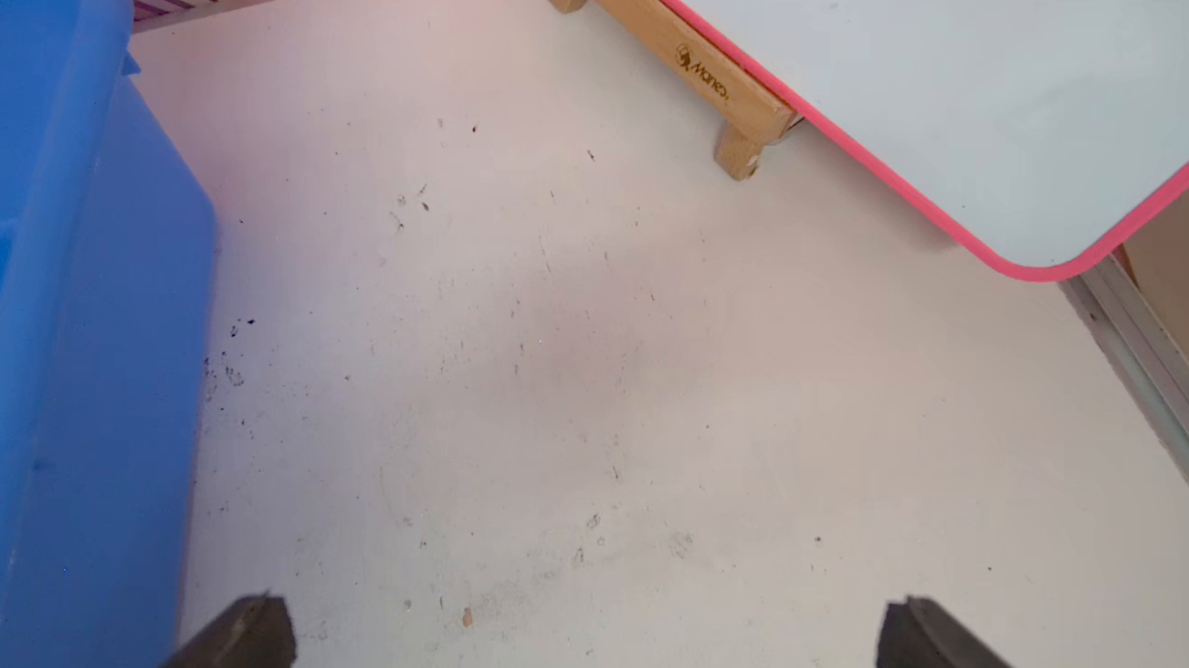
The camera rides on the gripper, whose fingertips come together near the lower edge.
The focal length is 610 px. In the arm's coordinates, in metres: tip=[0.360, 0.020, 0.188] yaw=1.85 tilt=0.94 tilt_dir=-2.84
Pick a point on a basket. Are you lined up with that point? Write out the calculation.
Basket: at (33, 347)
Where the gripper would land if lowered vertically: (612, 631)
Error right in the image ≈ -0.166 m
Error up in the image ≈ 0.066 m
Image right, in the arm's axes = (cos(yaw), sin(yaw)) = (cos(1.85), sin(1.85)) = (-0.276, 0.961)
Image up, in the arm's axes = (-sin(yaw), cos(yaw)) = (-0.961, -0.276)
Move = error right · image right + error up · image up = -0.166 · (-0.276, 0.961) + 0.066 · (-0.961, -0.276) = (-0.018, -0.178) m
New position = tip + move = (0.360, 0.020) + (-0.018, -0.178) = (0.342, -0.158) m
Distance to move = √((-0.018)² + (-0.178)²) = 0.179 m
Lined up (within 0.02 m)? 0.179 ≥ 0.02, so no
